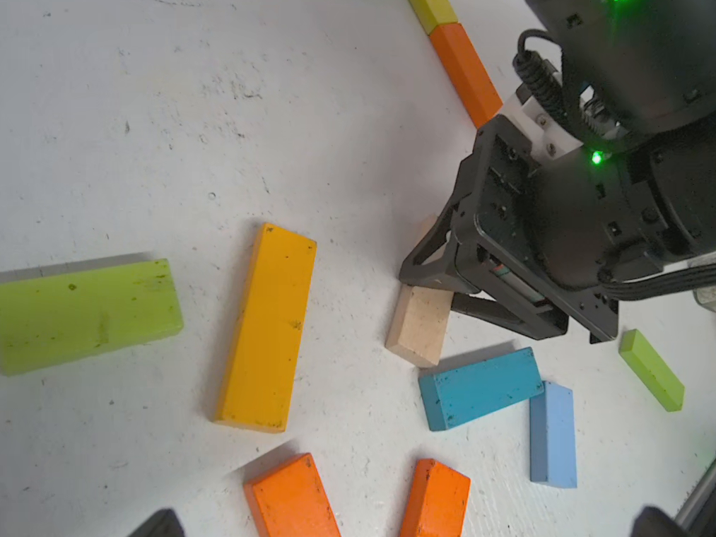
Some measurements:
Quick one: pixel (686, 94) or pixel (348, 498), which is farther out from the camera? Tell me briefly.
That's pixel (348, 498).
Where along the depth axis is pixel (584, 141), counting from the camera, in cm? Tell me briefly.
Approximately 17.5 cm.
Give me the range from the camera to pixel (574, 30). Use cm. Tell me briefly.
13.3 cm, roughly.
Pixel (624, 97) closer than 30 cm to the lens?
yes
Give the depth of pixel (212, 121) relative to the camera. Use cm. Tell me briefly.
It's about 25.4 cm away.
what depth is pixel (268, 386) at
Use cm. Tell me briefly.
About 21.7 cm.
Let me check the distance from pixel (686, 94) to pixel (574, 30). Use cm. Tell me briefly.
3.7 cm or so.
